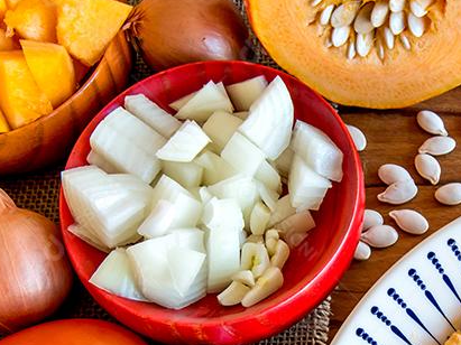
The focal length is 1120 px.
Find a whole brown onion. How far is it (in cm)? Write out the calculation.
Location: (187, 26)
Edges: (129, 25), (246, 27)
Apparent size = sqrt((246 - 129)^2 + (27 - 25)^2) = 117 px
True size: about 4.9 cm
Depth = focal length * true size / apparent size = 1120 * 4.9 / 117 = 46.9 cm
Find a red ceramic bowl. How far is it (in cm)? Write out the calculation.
Location: (303, 259)
Edges: (172, 342), (315, 92)
Apparent size = sqrt((315 - 172)^2 + (342 - 92)^2) = 288 px
True size: about 11.1 cm
Depth = focal length * true size / apparent size = 1120 * 11.1 / 288 = 43.2 cm
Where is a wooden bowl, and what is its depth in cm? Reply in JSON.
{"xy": [46, 128], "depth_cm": 44.9}
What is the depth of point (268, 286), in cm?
42.8
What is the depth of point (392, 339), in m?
0.42
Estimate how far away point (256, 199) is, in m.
0.44
